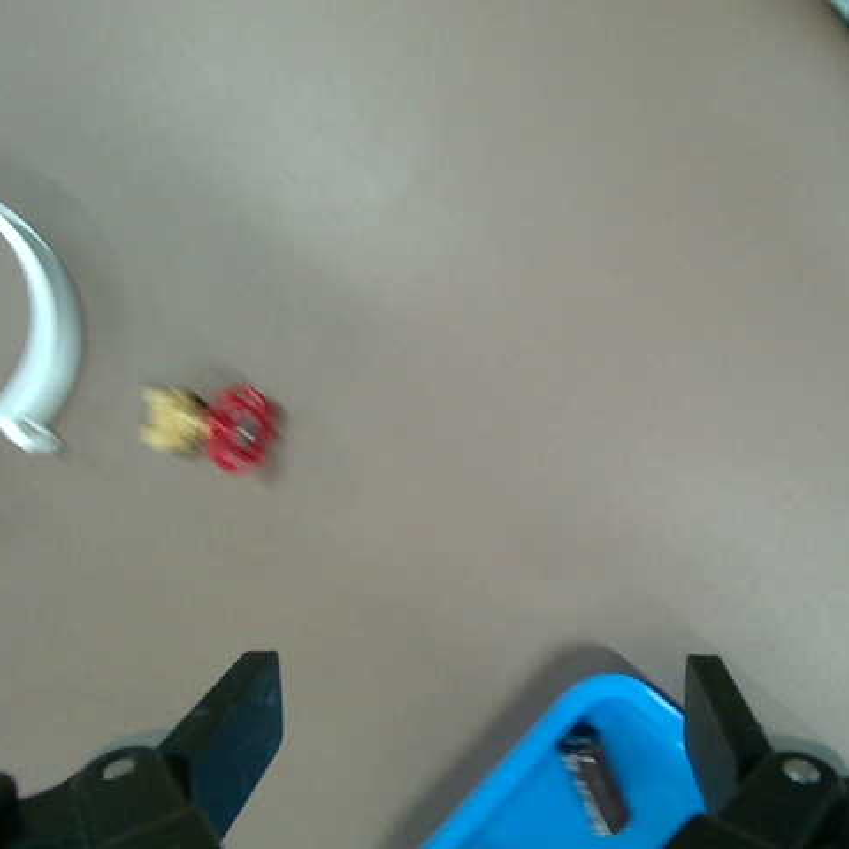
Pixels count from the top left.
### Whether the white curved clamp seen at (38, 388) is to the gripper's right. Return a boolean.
False

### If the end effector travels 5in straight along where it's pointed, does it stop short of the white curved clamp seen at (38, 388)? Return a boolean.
True

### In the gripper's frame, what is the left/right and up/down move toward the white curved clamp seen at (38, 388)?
Left 11.2in, up 2.6in

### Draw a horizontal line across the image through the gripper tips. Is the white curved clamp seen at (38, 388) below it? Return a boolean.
False

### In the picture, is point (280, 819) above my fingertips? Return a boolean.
False

